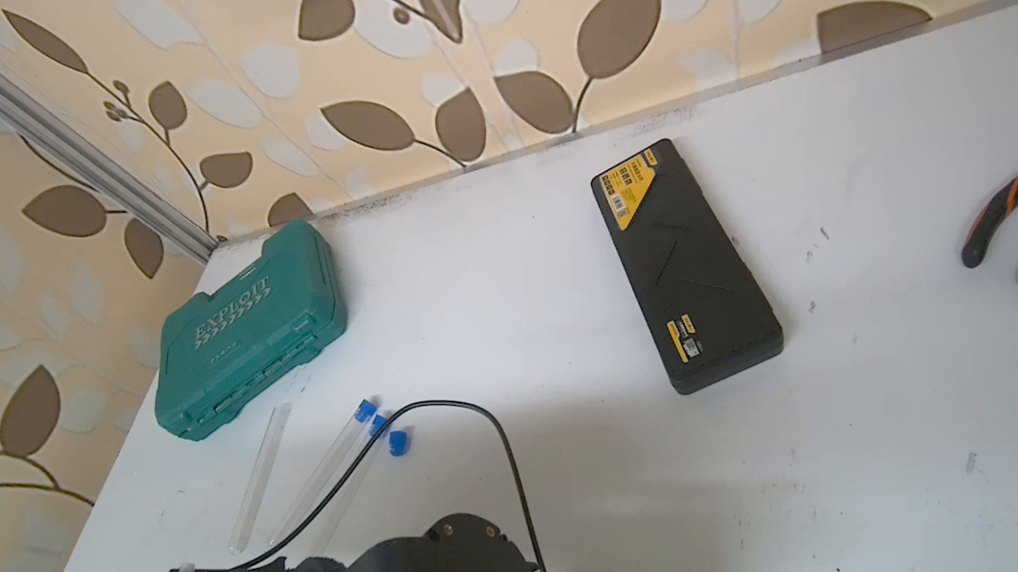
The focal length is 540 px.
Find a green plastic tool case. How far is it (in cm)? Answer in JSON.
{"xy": [252, 329], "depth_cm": 64.4}
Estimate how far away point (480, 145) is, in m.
0.695
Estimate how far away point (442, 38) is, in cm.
58.8
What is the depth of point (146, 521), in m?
0.641
